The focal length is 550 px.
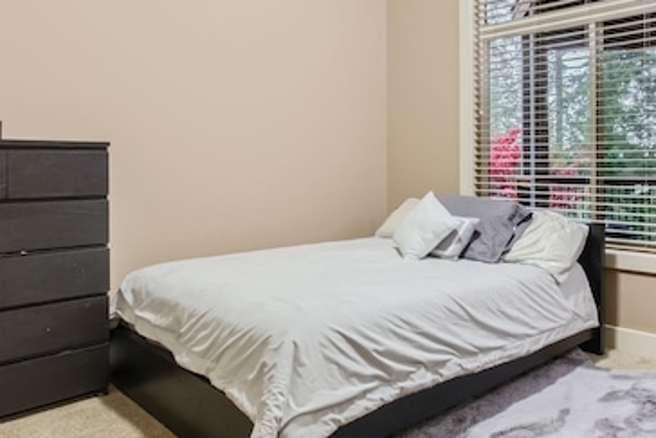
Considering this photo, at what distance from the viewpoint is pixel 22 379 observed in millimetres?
2598

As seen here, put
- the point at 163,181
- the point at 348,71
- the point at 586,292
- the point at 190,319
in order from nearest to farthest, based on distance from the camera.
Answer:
the point at 190,319 → the point at 586,292 → the point at 163,181 → the point at 348,71

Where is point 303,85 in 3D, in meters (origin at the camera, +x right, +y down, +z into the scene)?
(-0.15, -0.94, 3.86)

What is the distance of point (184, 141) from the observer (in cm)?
340

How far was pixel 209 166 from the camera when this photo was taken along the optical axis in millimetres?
3506

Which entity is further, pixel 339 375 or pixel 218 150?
pixel 218 150

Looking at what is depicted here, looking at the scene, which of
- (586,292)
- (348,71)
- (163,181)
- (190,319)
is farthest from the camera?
(348,71)

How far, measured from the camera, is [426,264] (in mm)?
2726

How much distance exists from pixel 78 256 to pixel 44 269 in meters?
0.14

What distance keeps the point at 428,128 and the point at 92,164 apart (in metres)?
2.26

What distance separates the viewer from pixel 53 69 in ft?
9.72

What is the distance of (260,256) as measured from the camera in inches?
115

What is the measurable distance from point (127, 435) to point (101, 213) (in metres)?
0.96

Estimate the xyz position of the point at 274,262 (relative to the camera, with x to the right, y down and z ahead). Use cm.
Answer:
(-24, 20, 275)

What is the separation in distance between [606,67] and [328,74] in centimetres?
193

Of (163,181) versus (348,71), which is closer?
(163,181)

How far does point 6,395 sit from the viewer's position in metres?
2.57

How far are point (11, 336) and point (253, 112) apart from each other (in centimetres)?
179

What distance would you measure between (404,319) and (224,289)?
702mm

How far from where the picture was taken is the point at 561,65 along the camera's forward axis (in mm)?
3165

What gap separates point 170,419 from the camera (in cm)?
237

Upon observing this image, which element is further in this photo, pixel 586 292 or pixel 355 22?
pixel 355 22

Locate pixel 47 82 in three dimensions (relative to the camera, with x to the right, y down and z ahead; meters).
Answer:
(-1.36, -0.70, 2.96)
